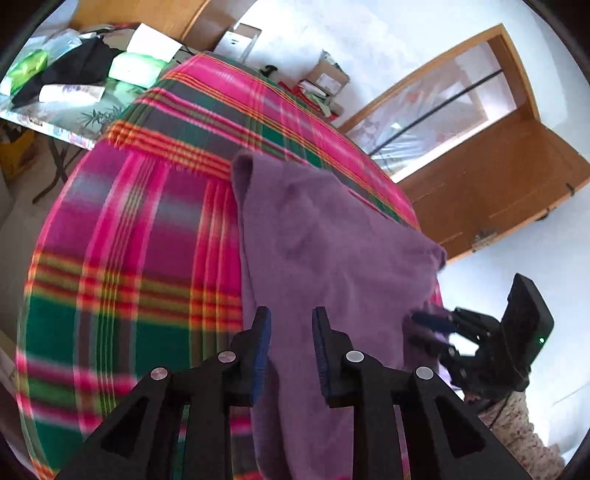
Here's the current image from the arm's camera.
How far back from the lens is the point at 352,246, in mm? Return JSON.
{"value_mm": 266}
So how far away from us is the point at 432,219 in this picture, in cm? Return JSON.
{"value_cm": 134.9}
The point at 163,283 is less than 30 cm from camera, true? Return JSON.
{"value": true}
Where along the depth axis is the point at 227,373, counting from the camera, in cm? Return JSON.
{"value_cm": 7.2}
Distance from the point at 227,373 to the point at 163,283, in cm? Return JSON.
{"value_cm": 9.0}
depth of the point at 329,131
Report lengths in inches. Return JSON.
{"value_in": 18.2}
